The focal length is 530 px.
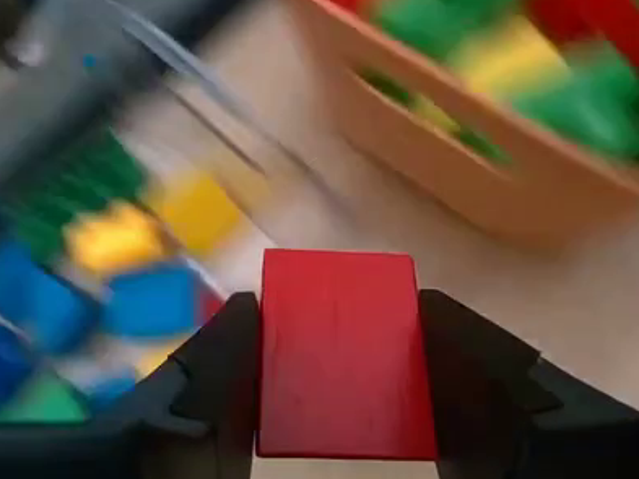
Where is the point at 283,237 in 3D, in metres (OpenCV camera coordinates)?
(-0.018, -0.001, 0.251)

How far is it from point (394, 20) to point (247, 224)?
0.370ft

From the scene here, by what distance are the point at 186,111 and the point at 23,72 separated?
91 mm

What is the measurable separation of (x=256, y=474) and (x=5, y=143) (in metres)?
0.191

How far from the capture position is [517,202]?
0.188m

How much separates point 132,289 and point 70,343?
3.4 cm

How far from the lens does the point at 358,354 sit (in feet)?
0.299

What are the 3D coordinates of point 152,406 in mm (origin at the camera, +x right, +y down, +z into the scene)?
(-19, 19, 60)

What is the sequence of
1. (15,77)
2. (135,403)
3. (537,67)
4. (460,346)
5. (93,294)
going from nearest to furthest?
(135,403) → (460,346) → (537,67) → (93,294) → (15,77)

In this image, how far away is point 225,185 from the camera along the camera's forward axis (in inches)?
10.19

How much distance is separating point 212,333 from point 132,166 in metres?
0.185

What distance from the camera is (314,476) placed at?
0.223m

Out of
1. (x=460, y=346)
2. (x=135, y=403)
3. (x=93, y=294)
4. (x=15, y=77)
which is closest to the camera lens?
(x=135, y=403)

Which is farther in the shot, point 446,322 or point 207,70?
point 207,70

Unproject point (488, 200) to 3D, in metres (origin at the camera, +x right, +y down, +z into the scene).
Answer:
(0.062, -0.015, 0.200)

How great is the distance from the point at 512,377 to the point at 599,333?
0.190 metres

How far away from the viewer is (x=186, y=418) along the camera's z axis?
5.8cm

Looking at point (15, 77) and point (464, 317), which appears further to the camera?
point (15, 77)

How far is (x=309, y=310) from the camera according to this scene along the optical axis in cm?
9.5

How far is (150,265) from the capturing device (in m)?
0.226

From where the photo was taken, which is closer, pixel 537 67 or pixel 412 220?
pixel 537 67

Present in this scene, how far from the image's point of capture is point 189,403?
62 mm

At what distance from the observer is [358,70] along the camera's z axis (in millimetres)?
177
